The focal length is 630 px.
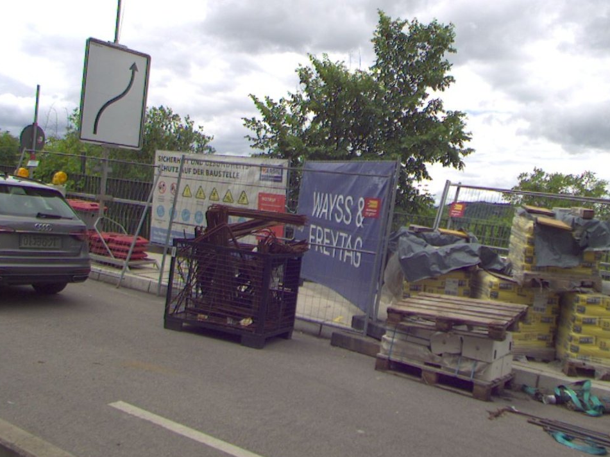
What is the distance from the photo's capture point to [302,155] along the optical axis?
1207 centimetres

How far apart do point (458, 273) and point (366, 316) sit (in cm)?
161

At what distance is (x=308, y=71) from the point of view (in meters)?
13.3

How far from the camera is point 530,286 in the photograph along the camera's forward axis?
21.0 ft

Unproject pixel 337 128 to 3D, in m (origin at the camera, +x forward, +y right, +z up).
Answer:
(12.68, 0.67, 1.93)

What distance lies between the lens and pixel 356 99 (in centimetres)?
1190

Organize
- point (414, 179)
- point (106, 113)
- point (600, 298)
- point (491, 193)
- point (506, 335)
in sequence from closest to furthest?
point (506, 335)
point (600, 298)
point (491, 193)
point (106, 113)
point (414, 179)

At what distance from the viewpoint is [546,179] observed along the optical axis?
85.1 feet

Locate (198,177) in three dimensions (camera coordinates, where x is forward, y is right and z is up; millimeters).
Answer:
(11910, -1955, 906)

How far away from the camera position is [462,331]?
237 inches

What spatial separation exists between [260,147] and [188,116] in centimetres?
2199

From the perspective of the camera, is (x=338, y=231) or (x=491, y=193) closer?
(x=338, y=231)

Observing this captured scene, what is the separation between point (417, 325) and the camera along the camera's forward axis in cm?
612

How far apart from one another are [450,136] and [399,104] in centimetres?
126

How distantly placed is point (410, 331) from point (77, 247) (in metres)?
4.14

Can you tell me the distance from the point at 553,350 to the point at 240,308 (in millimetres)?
3430

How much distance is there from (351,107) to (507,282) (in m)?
6.12

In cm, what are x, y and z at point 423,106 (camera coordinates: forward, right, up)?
(1215, 231, 228)

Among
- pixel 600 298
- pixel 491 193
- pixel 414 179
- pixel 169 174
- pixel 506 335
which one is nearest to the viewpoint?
pixel 506 335

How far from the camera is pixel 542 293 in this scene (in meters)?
6.49

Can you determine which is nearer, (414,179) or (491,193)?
(491,193)

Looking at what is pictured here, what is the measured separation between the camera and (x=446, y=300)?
256 inches

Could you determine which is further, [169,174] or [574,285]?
[169,174]
